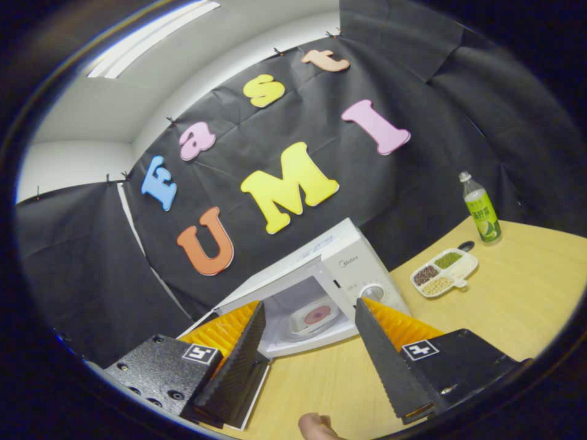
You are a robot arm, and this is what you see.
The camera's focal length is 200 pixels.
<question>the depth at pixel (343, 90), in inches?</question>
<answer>26.8 inches, roughly.</answer>
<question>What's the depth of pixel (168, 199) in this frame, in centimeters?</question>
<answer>87.4 centimeters or so.</answer>
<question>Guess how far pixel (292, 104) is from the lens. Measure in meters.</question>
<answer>About 0.761 meters from the camera.</answer>
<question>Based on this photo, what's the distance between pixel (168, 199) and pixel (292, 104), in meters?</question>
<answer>Approximately 0.814 meters.</answer>
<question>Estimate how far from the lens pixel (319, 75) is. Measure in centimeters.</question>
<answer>The camera is 70.0 centimeters from pixel (319, 75).</answer>
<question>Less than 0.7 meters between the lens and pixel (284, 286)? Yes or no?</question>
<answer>yes</answer>
